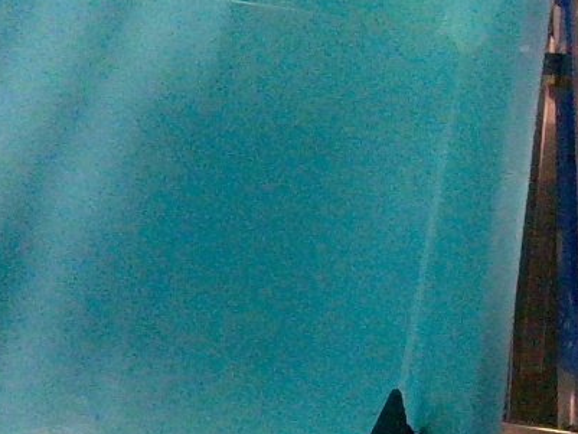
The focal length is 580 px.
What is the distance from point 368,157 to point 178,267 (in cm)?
6.7

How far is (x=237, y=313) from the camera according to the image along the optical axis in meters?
0.170

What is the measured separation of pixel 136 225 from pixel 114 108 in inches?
1.67

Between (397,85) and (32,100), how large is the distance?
0.121 metres

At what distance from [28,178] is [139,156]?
0.037 meters

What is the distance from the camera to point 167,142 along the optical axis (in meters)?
0.194

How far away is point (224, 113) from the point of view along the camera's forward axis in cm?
19.5

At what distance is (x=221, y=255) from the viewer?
17.8 cm

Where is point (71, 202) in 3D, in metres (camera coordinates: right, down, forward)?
(-0.068, -0.004, 0.194)

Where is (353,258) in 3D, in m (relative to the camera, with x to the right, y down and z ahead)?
(0.019, 0.012, 0.168)

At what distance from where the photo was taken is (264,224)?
0.179 m

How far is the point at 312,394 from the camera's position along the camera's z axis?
15.7 cm

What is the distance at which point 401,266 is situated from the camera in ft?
0.536

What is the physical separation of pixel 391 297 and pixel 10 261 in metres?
0.118

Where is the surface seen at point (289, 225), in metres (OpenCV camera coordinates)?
(0.000, 0.003, 0.177)

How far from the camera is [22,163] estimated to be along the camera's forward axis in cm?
20.1

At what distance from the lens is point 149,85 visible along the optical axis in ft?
0.667
